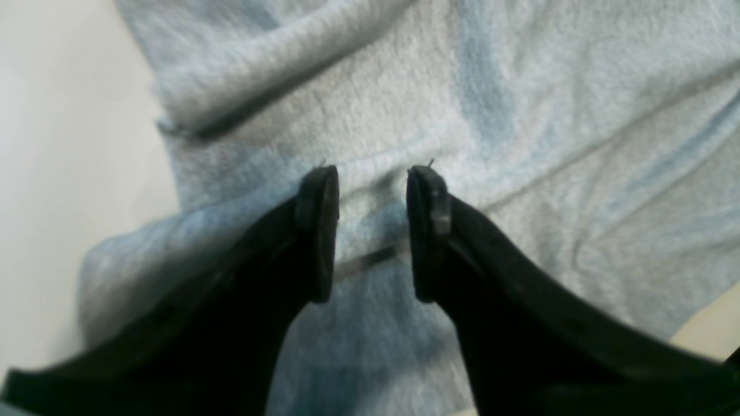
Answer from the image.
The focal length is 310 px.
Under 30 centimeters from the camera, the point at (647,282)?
yes
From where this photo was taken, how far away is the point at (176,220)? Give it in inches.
5.0 inches
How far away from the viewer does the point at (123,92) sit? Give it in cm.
13.4 centimeters
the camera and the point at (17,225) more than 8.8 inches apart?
no
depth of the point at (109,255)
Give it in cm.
12.1 centimeters
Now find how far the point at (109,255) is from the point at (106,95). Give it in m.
0.069 meters
